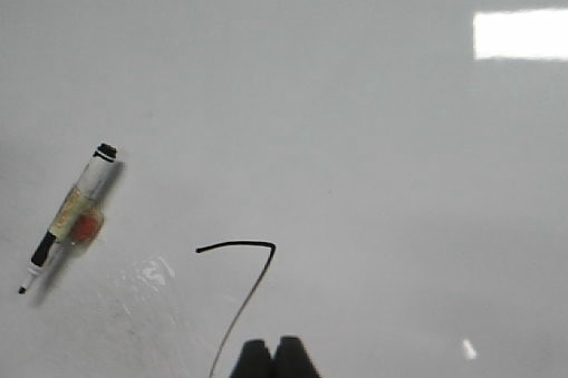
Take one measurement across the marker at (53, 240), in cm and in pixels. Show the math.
Physical size ≈ 13.9 cm
Opposite edges: (20, 293), (113, 147)
Apparent size = √((113 - 20)² + (293 - 147)²) = 173 px
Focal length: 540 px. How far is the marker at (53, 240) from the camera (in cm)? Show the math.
Depth = focal length · physical size / apparent size = 540 · 13.9 / 173 = 43.4 cm
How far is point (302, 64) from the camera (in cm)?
38.2
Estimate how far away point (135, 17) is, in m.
0.455
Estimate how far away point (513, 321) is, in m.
0.299
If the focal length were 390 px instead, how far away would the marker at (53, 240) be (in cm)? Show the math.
Depth = focal length · physical size / apparent size = 390 · 13.9 / 173 = 31.3 cm
